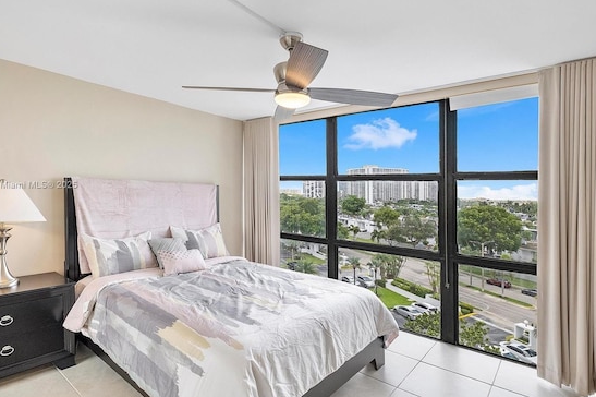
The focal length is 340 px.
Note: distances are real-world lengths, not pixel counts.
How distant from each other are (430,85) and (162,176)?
9.97 ft

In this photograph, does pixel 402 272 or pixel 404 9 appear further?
pixel 402 272

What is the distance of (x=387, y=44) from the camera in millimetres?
2322

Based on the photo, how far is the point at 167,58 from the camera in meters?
2.56

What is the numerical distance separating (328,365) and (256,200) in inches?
110

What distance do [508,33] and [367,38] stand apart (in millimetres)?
873

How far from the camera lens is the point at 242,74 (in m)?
2.90

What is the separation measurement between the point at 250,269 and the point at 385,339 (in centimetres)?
137

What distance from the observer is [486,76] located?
2971 mm

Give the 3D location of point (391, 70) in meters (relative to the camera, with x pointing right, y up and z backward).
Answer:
(0.78, 1.08, -2.82)

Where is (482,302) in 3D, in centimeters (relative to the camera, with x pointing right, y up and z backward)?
(174, -98, -330)

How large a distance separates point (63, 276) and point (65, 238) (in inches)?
13.7

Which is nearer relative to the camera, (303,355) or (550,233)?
(303,355)

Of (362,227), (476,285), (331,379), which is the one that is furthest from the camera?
(362,227)

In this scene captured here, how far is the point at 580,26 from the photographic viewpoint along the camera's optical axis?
6.74 feet

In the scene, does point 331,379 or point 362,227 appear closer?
point 331,379

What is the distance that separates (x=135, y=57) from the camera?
100 inches

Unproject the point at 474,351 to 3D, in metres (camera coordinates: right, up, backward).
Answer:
(1.64, -1.42, -3.27)

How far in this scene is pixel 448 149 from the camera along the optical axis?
132 inches

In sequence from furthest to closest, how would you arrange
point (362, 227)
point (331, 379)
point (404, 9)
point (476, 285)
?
point (362, 227)
point (476, 285)
point (331, 379)
point (404, 9)

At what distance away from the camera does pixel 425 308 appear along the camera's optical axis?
3.61 m

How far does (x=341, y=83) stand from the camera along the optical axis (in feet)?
10.2

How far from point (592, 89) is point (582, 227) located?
1000mm
